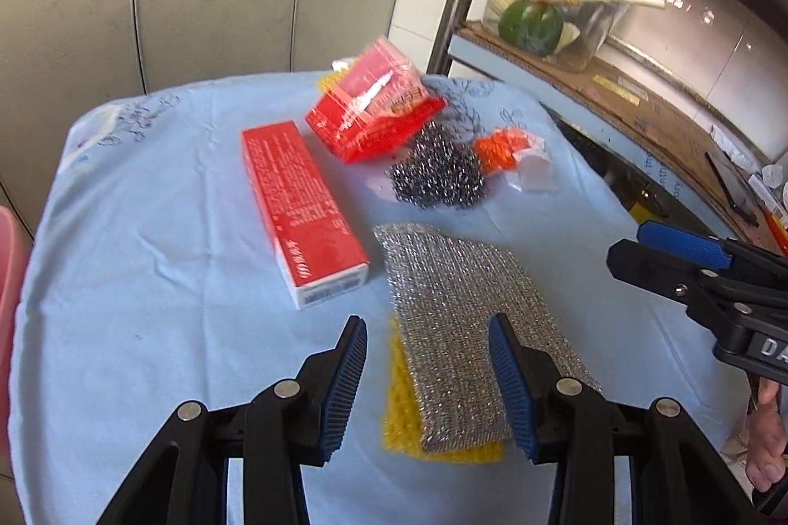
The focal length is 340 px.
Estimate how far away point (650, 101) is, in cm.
52.4
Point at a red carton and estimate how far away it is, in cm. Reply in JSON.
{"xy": [298, 206], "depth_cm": 18.4}
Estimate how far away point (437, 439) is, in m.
0.13
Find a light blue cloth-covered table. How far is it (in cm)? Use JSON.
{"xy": [155, 305], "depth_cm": 14.3}
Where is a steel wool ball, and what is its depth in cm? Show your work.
Pixel: (437, 169)
Opposite edges: (417, 205), (466, 146)
Span in pixels = √((466 − 417)² + (205 − 146)²) = 77 px
Real span ≈ 5.5 cm
Distance from the camera = focal length × real span ÷ span in pixels = 340 × 5.5 ÷ 77 = 24.3 cm
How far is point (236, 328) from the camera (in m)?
0.15
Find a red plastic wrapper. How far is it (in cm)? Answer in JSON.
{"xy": [371, 111], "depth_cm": 22.9}
